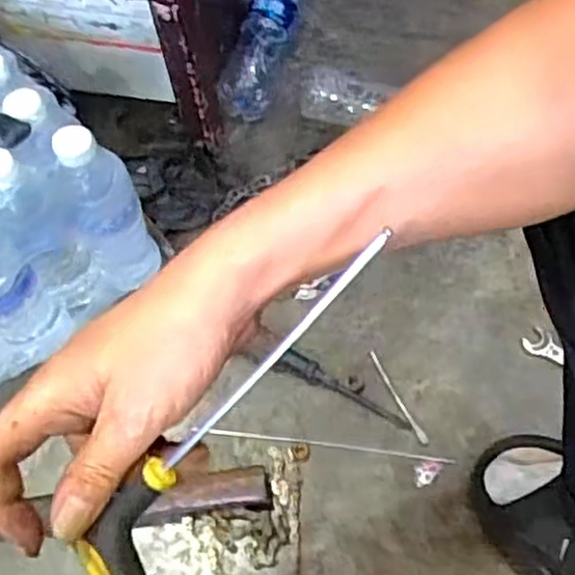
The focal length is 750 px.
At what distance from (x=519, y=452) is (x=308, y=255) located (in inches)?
16.81

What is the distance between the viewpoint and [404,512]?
68.7 centimetres

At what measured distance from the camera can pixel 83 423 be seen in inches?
13.65

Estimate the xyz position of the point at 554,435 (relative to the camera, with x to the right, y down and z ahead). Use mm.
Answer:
(255, 141, 704)

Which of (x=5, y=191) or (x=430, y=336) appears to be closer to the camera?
(x=5, y=191)

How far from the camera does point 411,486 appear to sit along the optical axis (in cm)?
69.6

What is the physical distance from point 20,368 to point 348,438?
0.325 m

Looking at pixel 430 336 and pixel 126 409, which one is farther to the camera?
pixel 430 336

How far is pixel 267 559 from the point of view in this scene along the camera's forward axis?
67.2cm

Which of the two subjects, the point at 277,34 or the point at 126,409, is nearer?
the point at 126,409

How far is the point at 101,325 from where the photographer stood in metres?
0.347

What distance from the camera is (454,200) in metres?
0.318

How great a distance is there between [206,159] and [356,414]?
333 mm

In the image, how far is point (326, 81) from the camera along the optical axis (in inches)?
33.94

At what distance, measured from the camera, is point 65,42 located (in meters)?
0.830

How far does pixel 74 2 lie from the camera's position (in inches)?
30.35

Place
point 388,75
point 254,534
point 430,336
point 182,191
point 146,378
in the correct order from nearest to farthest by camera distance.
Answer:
point 146,378
point 254,534
point 430,336
point 182,191
point 388,75

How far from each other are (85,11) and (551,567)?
68.5cm

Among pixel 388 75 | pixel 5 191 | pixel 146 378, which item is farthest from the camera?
pixel 388 75

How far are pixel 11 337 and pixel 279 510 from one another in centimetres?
29.6

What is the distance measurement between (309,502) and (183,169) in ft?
1.260

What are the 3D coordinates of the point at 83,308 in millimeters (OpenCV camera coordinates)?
(-210, 21, 796)

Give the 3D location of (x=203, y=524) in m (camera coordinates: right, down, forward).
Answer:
(-0.074, 0.213, 0.692)
